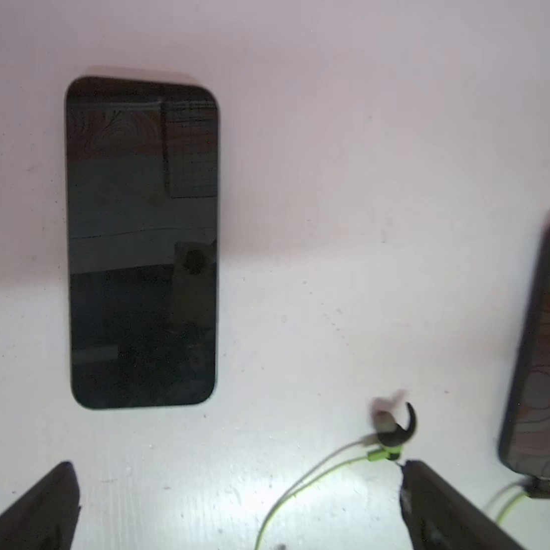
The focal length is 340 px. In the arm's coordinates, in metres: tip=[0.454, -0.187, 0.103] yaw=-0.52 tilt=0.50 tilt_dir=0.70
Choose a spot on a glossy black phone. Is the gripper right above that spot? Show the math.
Glossy black phone: at (142, 129)
Where the gripper would land: (211, 399)
Offset right in the image: about -0.032 m
Offset up in the image: about 0.124 m
Image right, in the arm's axes = (cos(yaw), sin(yaw)) = (cos(-0.52), sin(-0.52)) = (0.868, -0.497)
Image up, in the arm's axes = (-sin(yaw), cos(yaw)) = (0.497, 0.868)
Move = offset right * image right + offset up * image up = -0.032 * (0.868, -0.497) + 0.124 * (0.497, 0.868) = (0.034, 0.124) m
New position = tip + move = (0.454, -0.187) + (0.034, 0.124) = (0.488, -0.063) m
Length of the move = sqrt(0.034^2 + 0.124^2) = 0.129 m
Lined up (within 0.02 m)? 0.129 >= 0.02, so no
